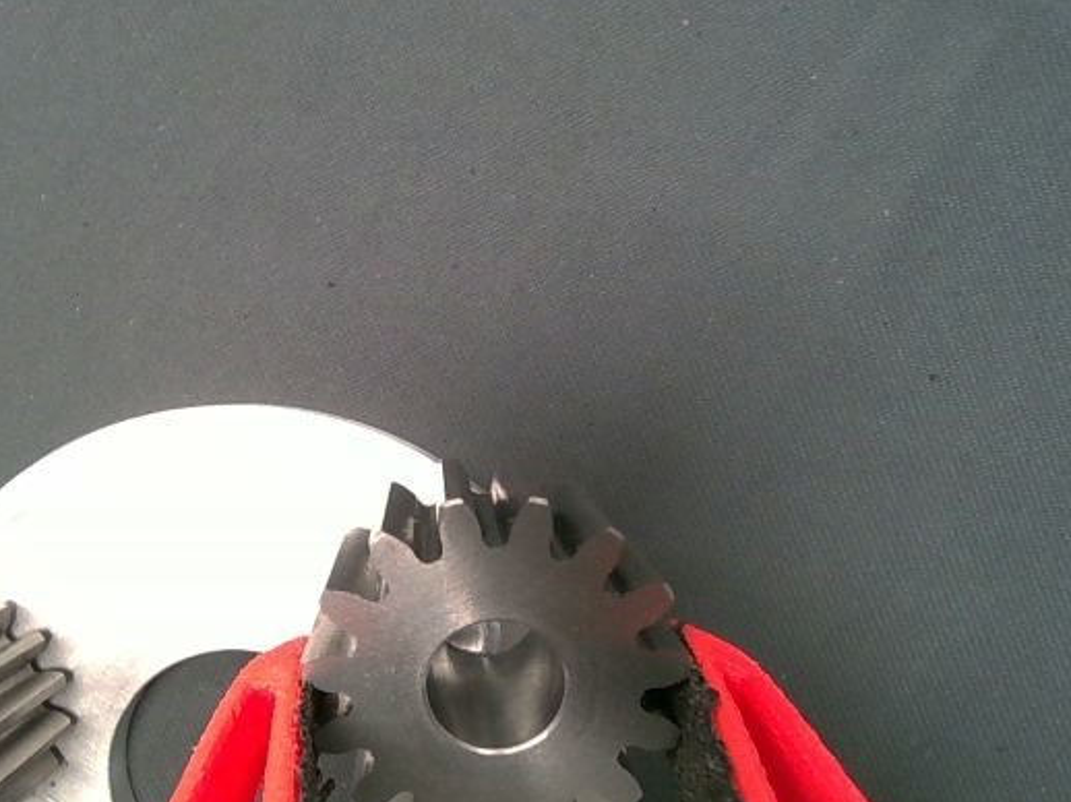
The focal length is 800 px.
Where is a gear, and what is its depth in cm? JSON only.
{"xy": [488, 664], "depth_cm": 9.7}
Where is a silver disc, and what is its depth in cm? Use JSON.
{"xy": [168, 540], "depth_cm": 14.2}
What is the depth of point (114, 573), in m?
0.14
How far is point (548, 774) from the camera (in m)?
0.09
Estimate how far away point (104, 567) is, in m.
0.14
